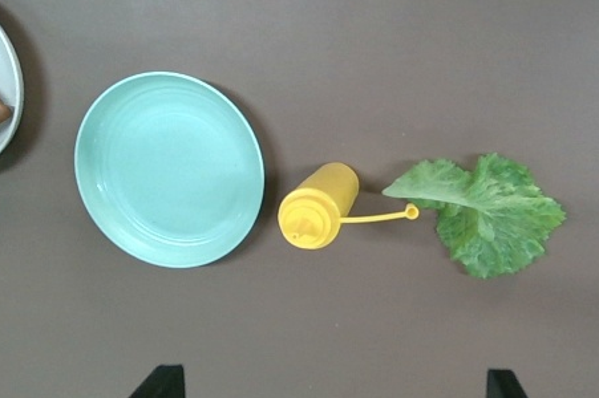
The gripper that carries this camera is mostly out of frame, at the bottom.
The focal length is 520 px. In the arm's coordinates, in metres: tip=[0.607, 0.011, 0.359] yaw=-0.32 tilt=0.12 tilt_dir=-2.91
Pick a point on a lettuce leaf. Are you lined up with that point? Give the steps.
Lettuce leaf: at (490, 215)
Going straight down, the gripper lands at: (388, 218)
Offset right in the picture ≈ 0.090 m
Offset up in the picture ≈ -0.023 m
Picture right, in the arm's axes = (cos(yaw), sin(yaw)) = (cos(-0.32), sin(-0.32)) = (0.949, -0.315)
Picture up, in the arm's axes = (-sin(yaw), cos(yaw)) = (0.315, 0.949)
Move = offset right · picture right + offset up · picture up = 0.090 · (0.949, -0.315) + (-0.023) · (0.315, 0.949) = (0.078, -0.050) m
New position = tip + move = (0.607, 0.011) + (0.078, -0.050) = (0.685, -0.039) m
Distance to move = √(0.078² + (-0.050)²) = 0.093 m
Lined up (within 0.02 m)? 0.093 ≥ 0.02, so no
